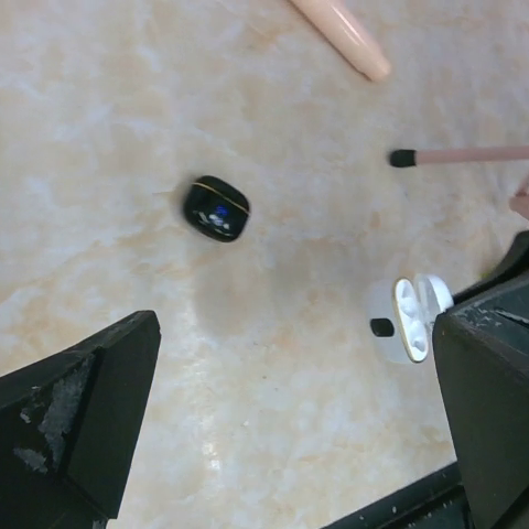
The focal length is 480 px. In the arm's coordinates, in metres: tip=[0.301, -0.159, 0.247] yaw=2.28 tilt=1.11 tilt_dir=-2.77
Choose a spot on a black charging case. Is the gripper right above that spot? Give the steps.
Black charging case: at (214, 203)
Where the gripper would land: (113, 330)
Offset right in the image ≈ 0.064 m
Offset up in the image ≈ 0.097 m
Image right, in the arm's axes = (cos(yaw), sin(yaw)) = (cos(2.28), sin(2.28)) = (-0.651, 0.759)
Image up, in the arm's axes = (-sin(yaw), cos(yaw)) = (-0.759, -0.651)
Move = offset right × image right + offset up × image up = 0.064 × (-0.651, 0.759) + 0.097 × (-0.759, -0.651) = (-0.115, -0.015) m
Target = tip + move = (0.301, -0.159) + (-0.115, -0.015) = (0.186, -0.174) m
Distance to move = √((-0.115)² + (-0.015)²) = 0.116 m
Lined up (within 0.02 m)? 0.116 ≥ 0.02, so no
